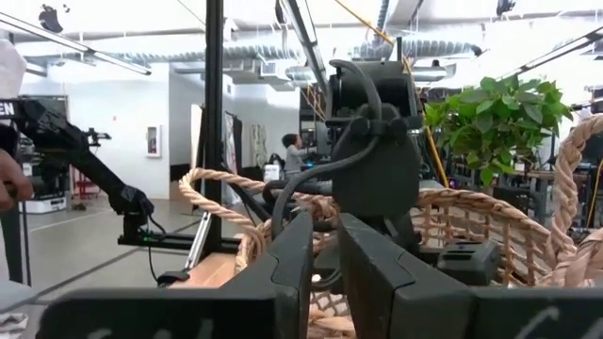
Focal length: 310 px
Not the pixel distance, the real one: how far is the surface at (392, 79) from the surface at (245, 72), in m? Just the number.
5.46
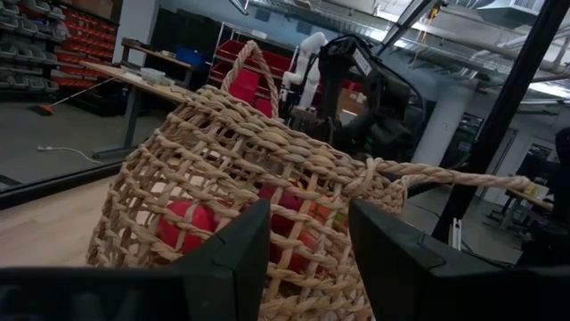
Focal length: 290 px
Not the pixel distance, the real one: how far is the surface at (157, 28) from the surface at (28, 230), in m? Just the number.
4.82
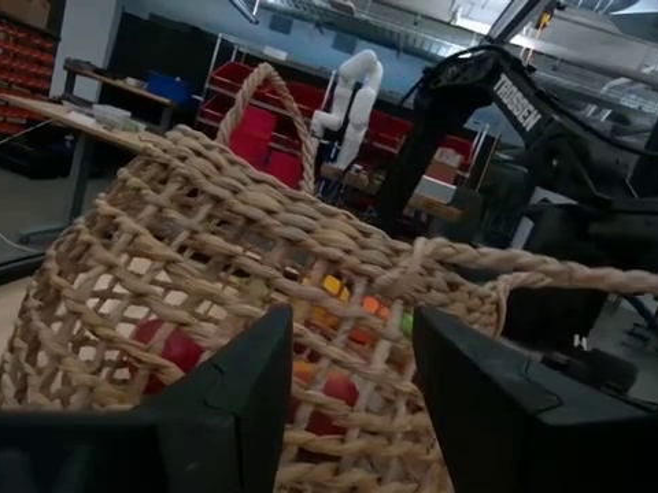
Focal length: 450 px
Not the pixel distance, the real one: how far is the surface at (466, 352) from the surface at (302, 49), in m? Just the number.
4.79
